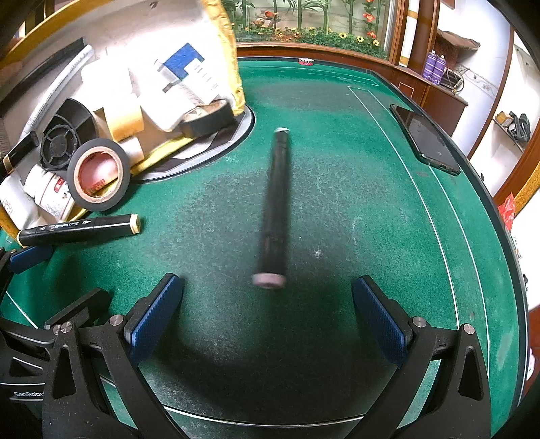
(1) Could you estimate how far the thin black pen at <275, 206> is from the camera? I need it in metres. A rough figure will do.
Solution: About 0.15 metres
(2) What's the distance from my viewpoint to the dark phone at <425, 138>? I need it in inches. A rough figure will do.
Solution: About 8 inches
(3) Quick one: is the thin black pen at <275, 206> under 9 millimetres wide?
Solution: Nope
